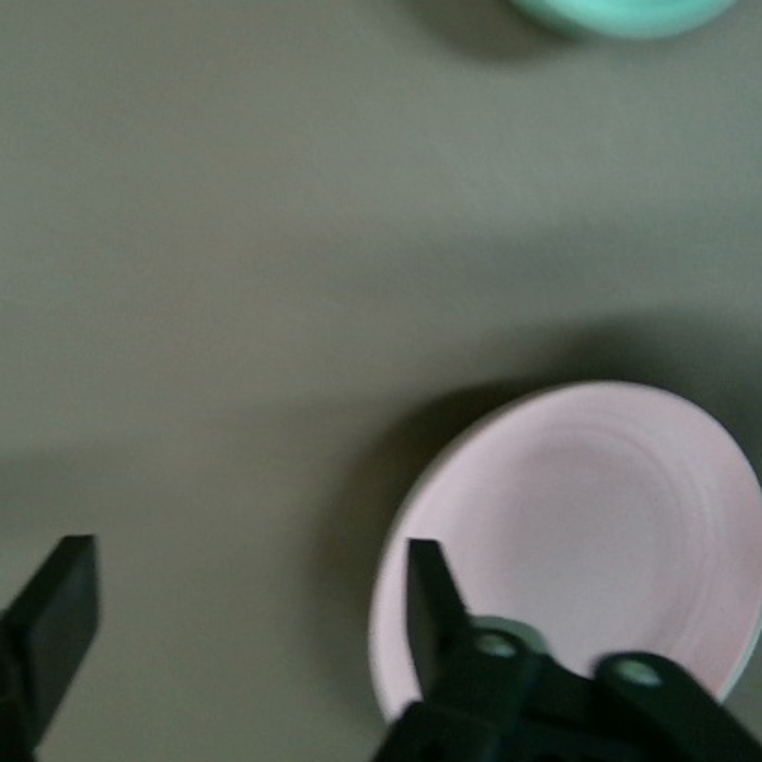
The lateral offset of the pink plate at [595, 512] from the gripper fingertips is 15.1 centimetres to the right.
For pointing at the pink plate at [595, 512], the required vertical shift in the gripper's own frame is down.
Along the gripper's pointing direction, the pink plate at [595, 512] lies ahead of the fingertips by 16.8 centimetres.
